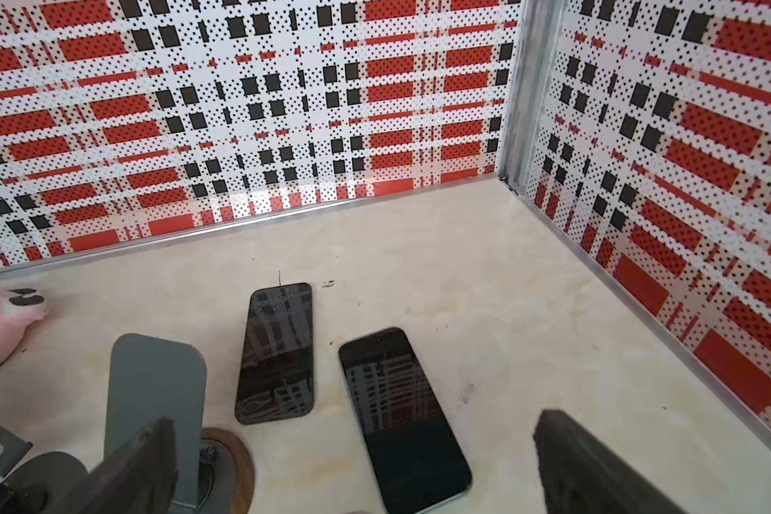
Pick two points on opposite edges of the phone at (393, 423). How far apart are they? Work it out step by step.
True span ≈ 6.9 cm
Edge pixels: (363, 437), (438, 403)
Apparent span = √((438 - 363)² + (437 - 403)²) = 82 px
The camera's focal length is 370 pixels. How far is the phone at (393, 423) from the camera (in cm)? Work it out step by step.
Distance = focal length × true span / apparent span = 370 × 6.9 / 82 = 31.1 cm
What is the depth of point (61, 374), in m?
0.382
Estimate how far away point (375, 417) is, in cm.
31.6
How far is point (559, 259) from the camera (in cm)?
44.9
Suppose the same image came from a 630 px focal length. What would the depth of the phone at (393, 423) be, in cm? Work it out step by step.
Distance = focal length × true span / apparent span = 630 × 6.9 / 82 = 53.0 cm
